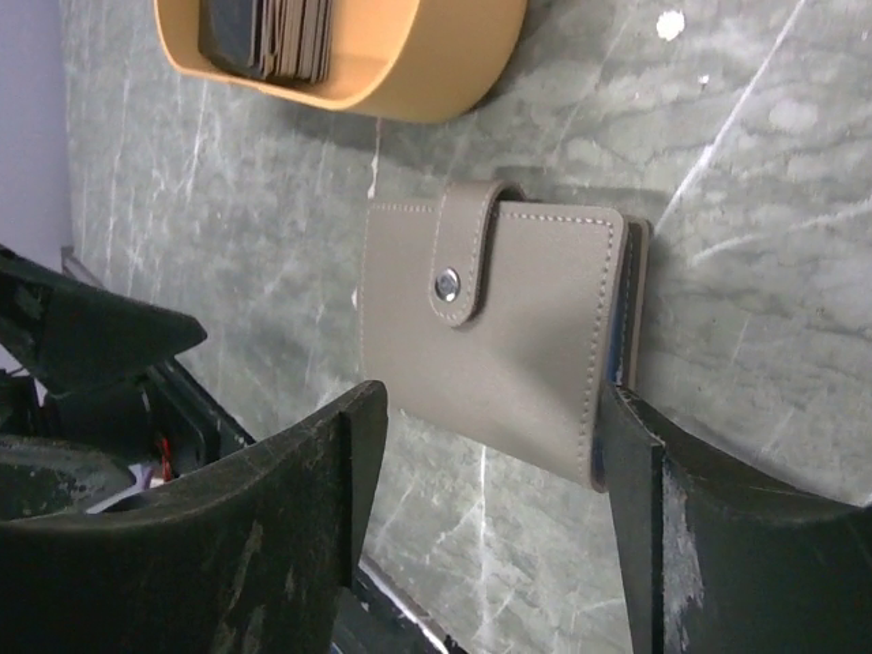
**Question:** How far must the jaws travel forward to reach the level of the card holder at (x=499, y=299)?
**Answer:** 3.3 cm forward.

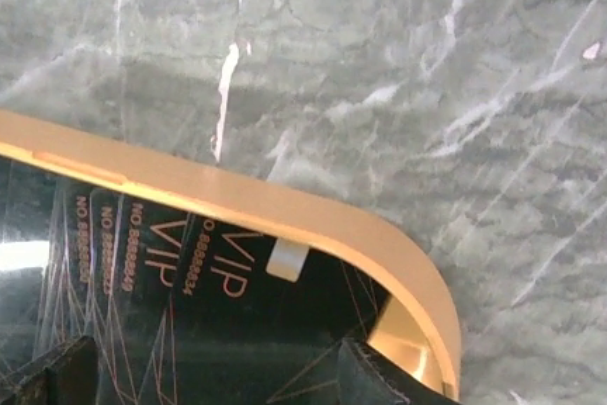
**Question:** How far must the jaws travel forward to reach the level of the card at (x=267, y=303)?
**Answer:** 1.9 cm forward.

